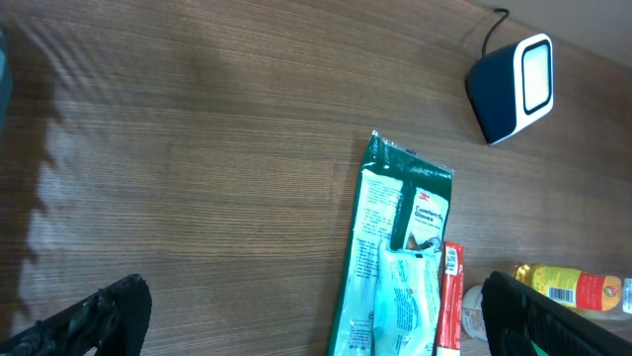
To move the yellow bottle at 589,292 onto the spot of the teal foil pouch at 405,184 by the shortest path, which way does it go in the image, right or left? left
With y pointing up, when moving the mouse from the teal foil pouch at 405,184 to the yellow bottle at 589,292, is the vertical offset positive or negative? negative
Which sideways nudge to the yellow bottle at 589,292 is the risky one with the teal foil pouch at 405,184 nearby, left or right from the camera's view? left
